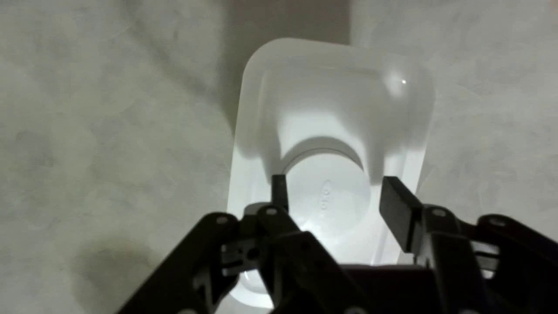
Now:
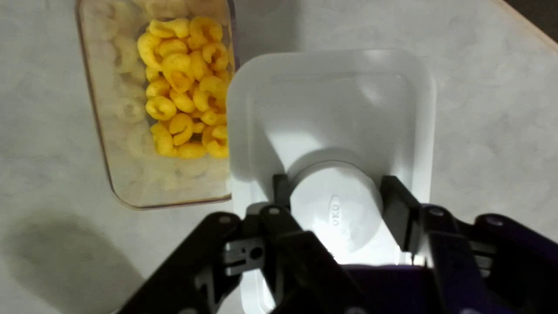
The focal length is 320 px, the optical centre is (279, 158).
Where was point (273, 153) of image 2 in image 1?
moved
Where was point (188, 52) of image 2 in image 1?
hidden
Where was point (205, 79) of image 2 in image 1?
hidden
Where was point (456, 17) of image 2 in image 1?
out of view
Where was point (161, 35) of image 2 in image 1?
hidden
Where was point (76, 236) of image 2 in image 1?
[143, 267]
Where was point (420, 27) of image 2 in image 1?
out of view
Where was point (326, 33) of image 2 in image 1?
[452, 111]
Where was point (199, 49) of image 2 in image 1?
hidden
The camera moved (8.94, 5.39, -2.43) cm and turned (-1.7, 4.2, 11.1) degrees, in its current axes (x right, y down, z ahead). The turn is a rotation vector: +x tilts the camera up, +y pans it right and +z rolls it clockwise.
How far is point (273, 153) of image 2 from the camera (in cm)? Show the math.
Same point in image 1: it moved, so can't triangulate
Depth ≈ 16.5 cm
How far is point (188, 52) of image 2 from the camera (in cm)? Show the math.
Same point in image 1: hidden, so can't triangulate
Depth ≈ 34.4 cm
